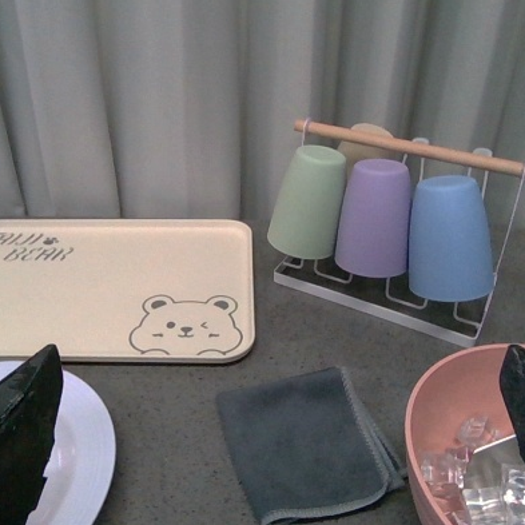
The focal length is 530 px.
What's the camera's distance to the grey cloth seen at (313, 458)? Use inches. 16.4 inches
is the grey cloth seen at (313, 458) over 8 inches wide nope
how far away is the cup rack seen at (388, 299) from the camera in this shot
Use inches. 23.3 inches
